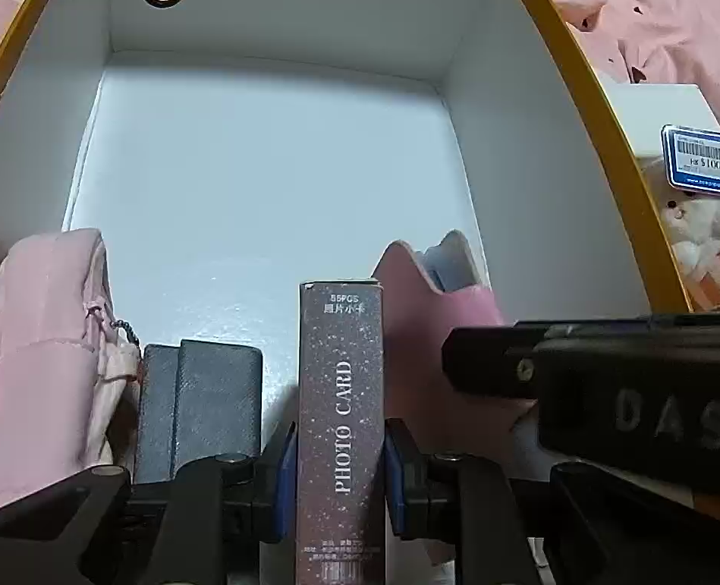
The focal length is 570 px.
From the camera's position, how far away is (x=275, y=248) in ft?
0.862

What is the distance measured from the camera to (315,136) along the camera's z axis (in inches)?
11.78

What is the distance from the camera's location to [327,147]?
0.298 metres

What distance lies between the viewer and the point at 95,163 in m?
0.252

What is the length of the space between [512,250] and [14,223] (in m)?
0.219

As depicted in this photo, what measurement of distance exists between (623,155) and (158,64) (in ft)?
0.814

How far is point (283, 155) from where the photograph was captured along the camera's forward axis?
0.944 ft

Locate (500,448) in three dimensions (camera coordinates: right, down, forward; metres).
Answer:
(0.039, 0.043, 0.148)

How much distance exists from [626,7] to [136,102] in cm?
44.1

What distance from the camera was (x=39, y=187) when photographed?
0.188 metres

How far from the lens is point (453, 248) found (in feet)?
0.600

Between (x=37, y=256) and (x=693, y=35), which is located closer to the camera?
(x=37, y=256)

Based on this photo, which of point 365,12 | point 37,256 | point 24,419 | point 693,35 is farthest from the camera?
point 693,35

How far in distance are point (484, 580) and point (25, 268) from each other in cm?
14.5

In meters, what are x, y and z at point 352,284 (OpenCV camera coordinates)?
(-0.002, -0.002, 0.154)

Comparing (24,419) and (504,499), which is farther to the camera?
(24,419)

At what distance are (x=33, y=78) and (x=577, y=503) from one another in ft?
0.648

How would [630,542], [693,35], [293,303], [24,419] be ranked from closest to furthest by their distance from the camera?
[630,542]
[24,419]
[293,303]
[693,35]

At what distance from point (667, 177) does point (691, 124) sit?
84 millimetres

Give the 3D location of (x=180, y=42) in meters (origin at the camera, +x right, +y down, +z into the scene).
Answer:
(-0.103, -0.145, 0.292)

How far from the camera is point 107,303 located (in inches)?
6.09

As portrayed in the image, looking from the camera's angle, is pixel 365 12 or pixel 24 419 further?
pixel 365 12

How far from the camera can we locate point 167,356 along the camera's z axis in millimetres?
147
